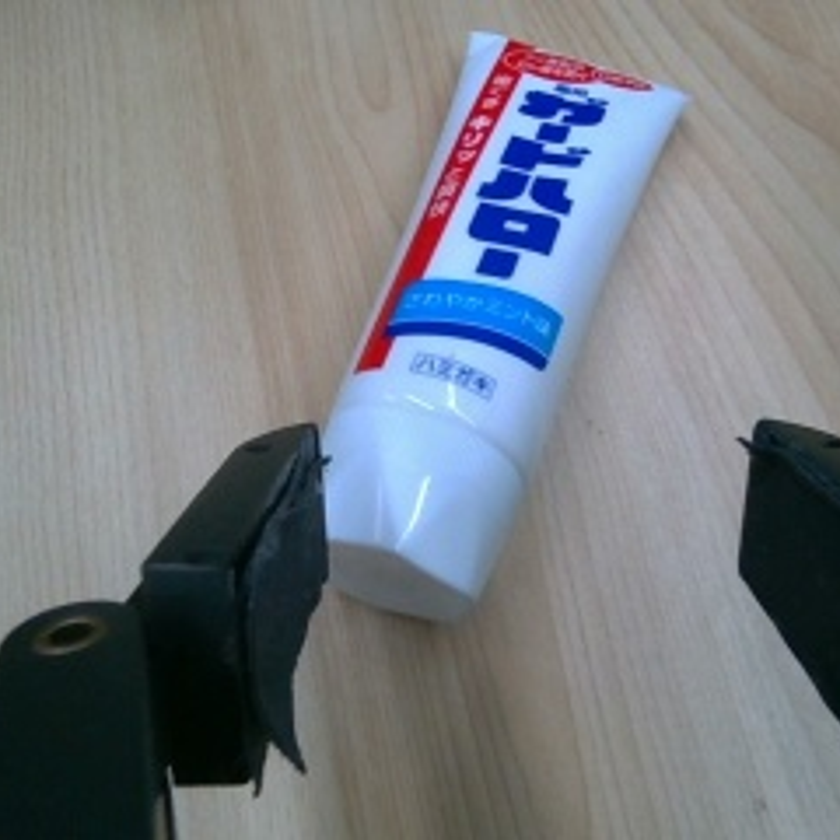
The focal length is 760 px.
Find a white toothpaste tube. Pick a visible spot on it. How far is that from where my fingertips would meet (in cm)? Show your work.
Where the fingertips would meet: at (531, 464), depth ~ 11.2 cm
White toothpaste tube: at (558, 131), depth ~ 17.9 cm
Forward = object depth - fingertip depth = 17.9 - 11.2 = 6.7 cm
Right of the fingertips ~ 1.2 cm
Down from the fingertips ~ -7.4 cm
Total distance = sqrt(forward**2 + right**2 + down**2) = sqrt(6.7**2 + 1.2**2 + (-7.4)**2) = 10.1 cm
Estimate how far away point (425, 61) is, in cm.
21.5
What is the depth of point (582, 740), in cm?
14.8
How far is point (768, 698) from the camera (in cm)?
15.3
